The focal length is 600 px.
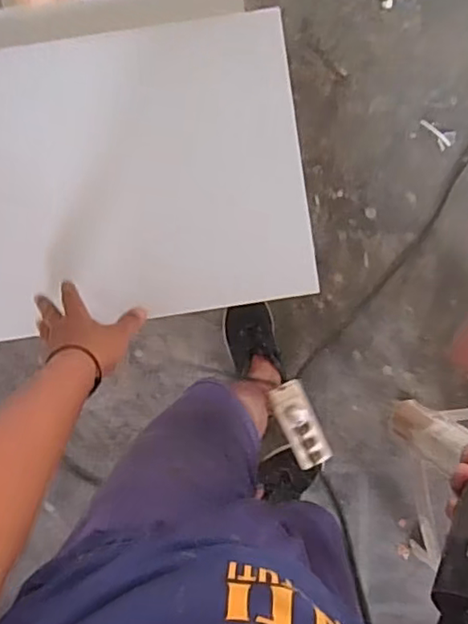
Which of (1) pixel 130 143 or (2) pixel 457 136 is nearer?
(1) pixel 130 143

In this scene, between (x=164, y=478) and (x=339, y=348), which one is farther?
(x=339, y=348)

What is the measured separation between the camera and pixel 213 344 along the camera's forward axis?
51.13 inches

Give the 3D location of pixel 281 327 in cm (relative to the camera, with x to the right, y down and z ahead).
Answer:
(9.9, 3.3, 125.1)

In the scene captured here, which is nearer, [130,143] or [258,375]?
[130,143]

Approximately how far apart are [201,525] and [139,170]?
0.40 metres

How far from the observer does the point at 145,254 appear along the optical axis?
71.5 cm

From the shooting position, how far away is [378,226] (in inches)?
50.96

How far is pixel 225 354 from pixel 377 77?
0.67 m

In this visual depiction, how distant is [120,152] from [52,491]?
2.616ft

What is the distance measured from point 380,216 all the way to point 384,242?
5.7 cm

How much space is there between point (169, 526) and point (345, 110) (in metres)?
1.03

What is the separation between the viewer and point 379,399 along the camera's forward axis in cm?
128.3

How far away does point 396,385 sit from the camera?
4.190ft

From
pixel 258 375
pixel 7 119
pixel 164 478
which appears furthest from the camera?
pixel 7 119

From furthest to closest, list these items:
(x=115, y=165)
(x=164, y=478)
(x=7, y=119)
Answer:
1. (x=7, y=119)
2. (x=115, y=165)
3. (x=164, y=478)

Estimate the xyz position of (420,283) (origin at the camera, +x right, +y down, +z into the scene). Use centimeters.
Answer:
(40.1, -6.1, 129.1)

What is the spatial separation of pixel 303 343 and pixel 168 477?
0.72 meters

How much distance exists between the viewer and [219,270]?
2.354ft

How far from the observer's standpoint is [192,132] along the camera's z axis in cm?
71.0

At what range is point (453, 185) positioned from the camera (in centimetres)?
129.5

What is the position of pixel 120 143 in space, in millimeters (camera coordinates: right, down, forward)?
(-128, -190, 700)

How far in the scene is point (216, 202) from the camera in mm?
717
